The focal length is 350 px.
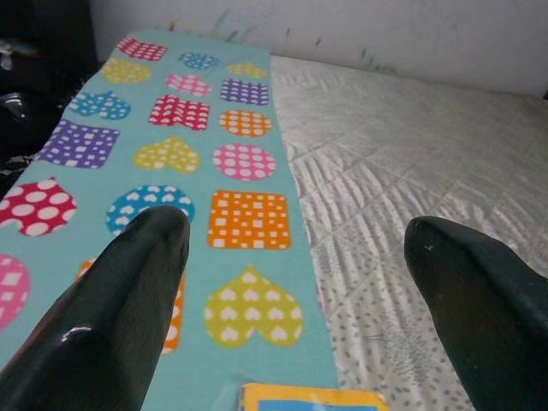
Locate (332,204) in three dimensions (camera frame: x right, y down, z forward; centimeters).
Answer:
(10.4, 0.1, 65.8)

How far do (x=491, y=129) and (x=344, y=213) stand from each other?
0.767m

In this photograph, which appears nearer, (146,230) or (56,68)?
(146,230)

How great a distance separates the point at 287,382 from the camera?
388mm

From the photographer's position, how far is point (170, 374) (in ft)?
1.217

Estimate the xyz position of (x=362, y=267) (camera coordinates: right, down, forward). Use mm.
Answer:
(134, 101, 548)

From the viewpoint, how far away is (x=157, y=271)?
0.252ft

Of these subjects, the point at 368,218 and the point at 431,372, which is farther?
the point at 368,218

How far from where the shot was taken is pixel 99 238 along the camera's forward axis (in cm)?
49.3

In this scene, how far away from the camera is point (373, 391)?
0.399 metres

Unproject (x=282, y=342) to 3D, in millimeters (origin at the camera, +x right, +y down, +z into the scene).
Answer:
(6, 170, 425)

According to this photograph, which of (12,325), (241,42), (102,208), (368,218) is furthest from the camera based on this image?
(241,42)

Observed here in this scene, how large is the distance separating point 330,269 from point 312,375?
0.560 ft

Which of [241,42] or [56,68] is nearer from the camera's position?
[56,68]

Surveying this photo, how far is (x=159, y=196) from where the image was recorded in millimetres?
583

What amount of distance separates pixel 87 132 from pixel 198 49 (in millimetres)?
569

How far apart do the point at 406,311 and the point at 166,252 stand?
19.17 inches

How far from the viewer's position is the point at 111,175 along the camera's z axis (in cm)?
60.0

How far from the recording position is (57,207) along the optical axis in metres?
0.521

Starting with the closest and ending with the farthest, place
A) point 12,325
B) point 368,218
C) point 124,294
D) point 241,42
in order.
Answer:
point 124,294 → point 12,325 → point 368,218 → point 241,42

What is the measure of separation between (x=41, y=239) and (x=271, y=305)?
32.5 cm

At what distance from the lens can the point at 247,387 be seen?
365mm

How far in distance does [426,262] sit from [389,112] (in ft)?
3.418
